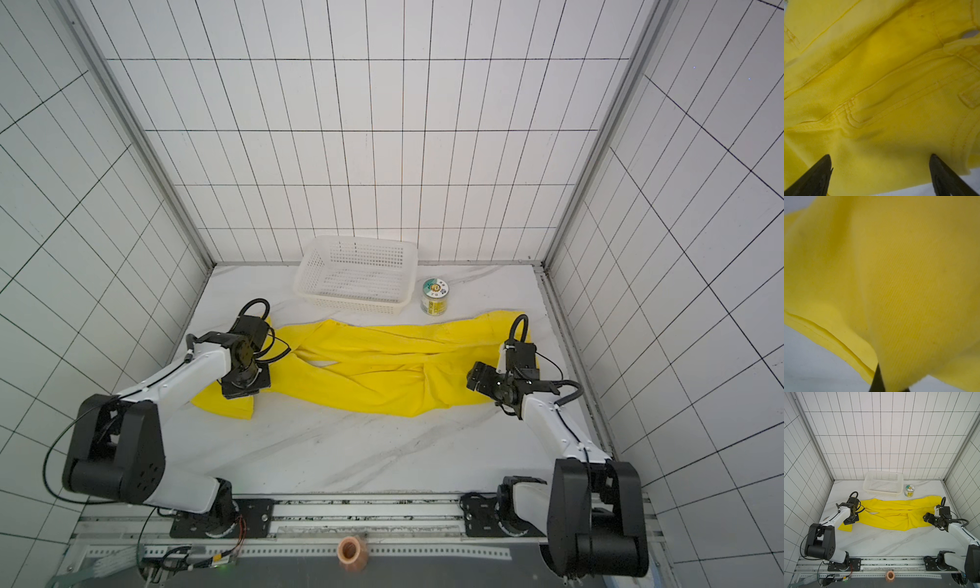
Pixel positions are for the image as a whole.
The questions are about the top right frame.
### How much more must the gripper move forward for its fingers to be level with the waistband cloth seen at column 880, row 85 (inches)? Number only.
2.0

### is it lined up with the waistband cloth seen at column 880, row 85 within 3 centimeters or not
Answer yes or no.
No

